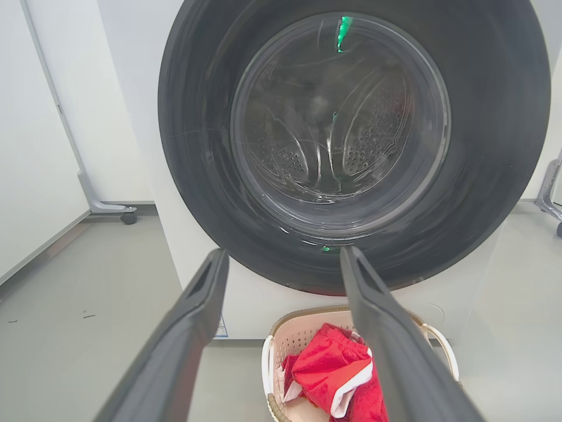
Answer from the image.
depth of point (81, 154) relative to point (196, 140), how much more 21.6 in
Depth check: which is nearer the camera, point (126, 356) or point (285, 89)? point (285, 89)
Compute the norm of the vector from point (8, 175) to point (148, 249). 15.8 in
Estimate depth: point (8, 175). 26.8 in
